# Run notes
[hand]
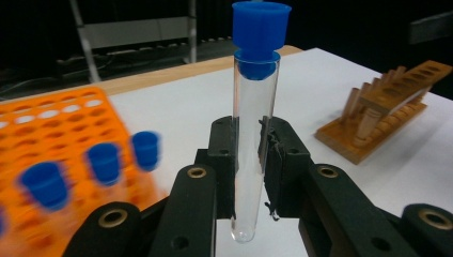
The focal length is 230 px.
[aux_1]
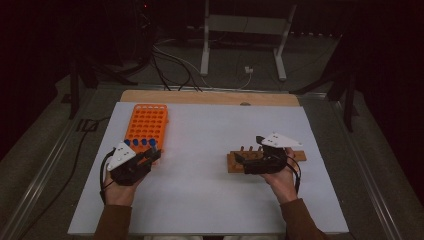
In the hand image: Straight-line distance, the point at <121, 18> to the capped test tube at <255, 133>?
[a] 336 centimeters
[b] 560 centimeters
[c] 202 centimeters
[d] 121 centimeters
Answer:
[c] 202 centimeters
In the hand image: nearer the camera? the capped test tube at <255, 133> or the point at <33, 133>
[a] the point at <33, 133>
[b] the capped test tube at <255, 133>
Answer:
[b] the capped test tube at <255, 133>
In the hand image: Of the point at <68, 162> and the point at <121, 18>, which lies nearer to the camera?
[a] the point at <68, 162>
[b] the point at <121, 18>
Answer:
[a] the point at <68, 162>
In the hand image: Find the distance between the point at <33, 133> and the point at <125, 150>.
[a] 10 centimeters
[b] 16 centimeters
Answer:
[a] 10 centimeters
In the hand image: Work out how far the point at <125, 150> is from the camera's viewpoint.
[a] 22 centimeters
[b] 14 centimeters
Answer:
[a] 22 centimeters
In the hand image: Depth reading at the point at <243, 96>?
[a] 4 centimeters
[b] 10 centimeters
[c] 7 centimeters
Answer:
[c] 7 centimeters
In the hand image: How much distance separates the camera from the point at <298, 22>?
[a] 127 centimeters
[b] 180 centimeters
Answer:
[a] 127 centimeters
